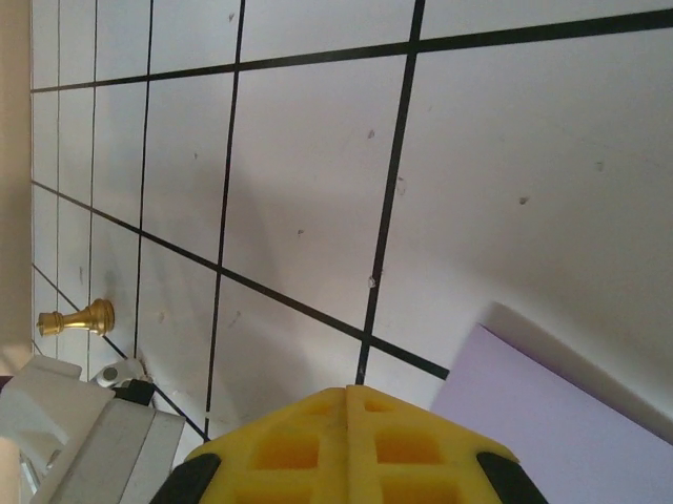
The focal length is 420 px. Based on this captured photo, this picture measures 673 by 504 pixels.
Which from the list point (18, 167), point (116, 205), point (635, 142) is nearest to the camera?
point (635, 142)

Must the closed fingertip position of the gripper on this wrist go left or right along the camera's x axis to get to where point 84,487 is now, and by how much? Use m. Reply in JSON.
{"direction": "left", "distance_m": 0.063}

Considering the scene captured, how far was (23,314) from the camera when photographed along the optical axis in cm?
54.7

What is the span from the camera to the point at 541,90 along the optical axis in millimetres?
108

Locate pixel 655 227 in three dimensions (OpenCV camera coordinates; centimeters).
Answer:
(7.3, -0.7, 9.3)

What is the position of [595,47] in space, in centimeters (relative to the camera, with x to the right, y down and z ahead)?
(6.3, -5.0, 9.9)

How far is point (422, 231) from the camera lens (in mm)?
135

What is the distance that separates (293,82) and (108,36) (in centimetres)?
22.2

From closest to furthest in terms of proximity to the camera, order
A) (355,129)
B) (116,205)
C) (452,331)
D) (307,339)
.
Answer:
(452,331)
(355,129)
(307,339)
(116,205)

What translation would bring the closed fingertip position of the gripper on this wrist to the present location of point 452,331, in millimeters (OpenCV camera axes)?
(34, -11, 36)

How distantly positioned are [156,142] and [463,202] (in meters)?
0.21

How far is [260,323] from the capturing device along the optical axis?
19.6 cm

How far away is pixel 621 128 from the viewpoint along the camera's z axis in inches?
3.81

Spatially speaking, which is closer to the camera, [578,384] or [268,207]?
[578,384]

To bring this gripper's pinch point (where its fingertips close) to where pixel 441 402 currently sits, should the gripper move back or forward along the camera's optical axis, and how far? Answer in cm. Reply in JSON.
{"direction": "forward", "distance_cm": 4.0}

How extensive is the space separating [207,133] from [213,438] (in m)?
0.17

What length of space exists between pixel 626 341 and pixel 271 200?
139 millimetres

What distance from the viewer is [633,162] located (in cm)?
9.6

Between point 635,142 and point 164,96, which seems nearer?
point 635,142

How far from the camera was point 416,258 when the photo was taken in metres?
0.14

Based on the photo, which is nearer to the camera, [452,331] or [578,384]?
[578,384]

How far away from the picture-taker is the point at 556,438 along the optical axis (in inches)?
4.32

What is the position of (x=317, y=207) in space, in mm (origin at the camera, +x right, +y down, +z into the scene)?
(-8, -20, 166)

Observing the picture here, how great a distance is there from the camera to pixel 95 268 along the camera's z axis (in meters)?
0.35

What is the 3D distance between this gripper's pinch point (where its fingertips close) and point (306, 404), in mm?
16

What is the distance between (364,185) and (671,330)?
9.6cm
